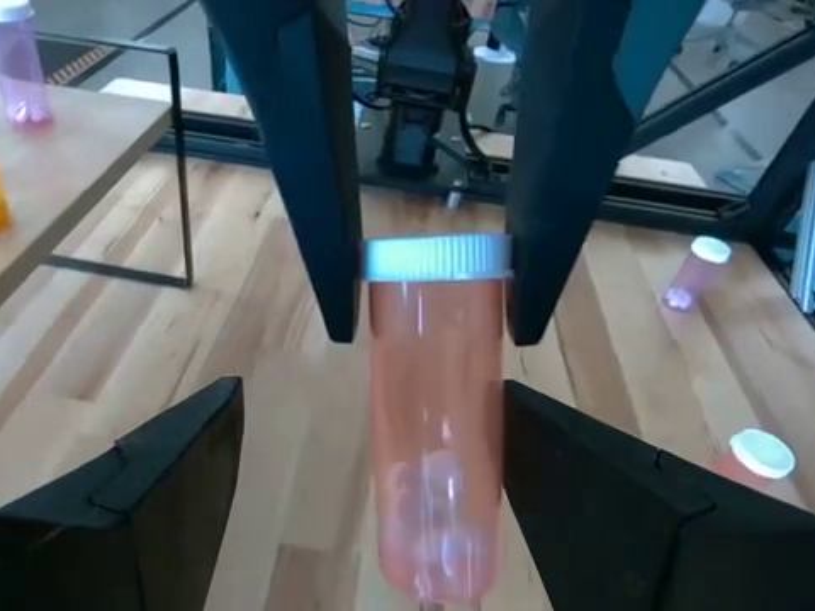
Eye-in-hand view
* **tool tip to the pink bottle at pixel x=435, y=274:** 3.4 centimetres
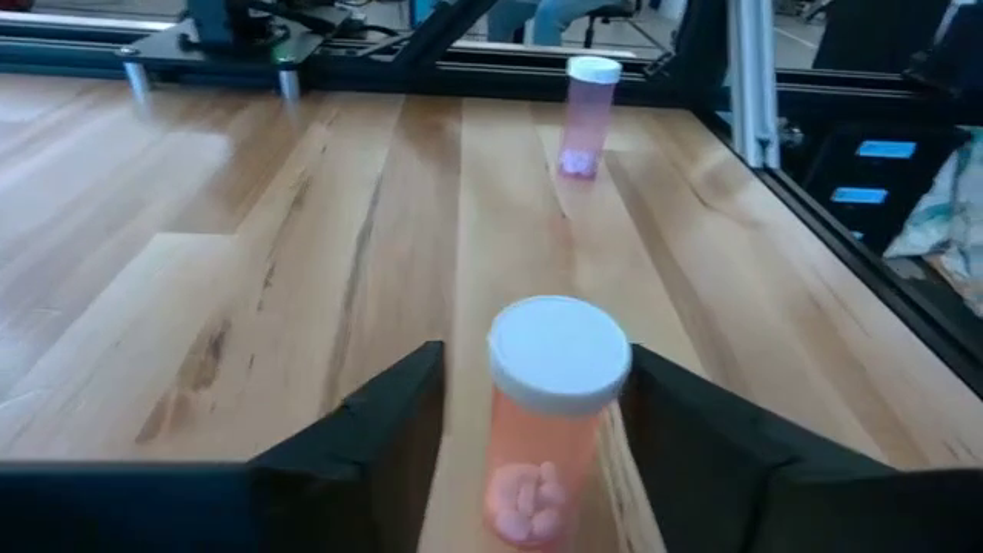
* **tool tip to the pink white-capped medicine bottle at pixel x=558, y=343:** 1.8 centimetres
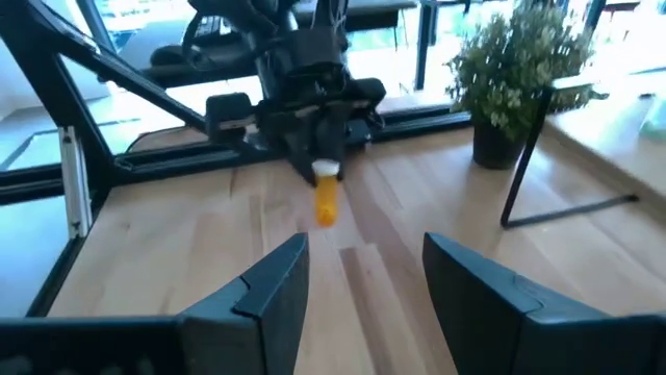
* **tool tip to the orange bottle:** 21.9 centimetres
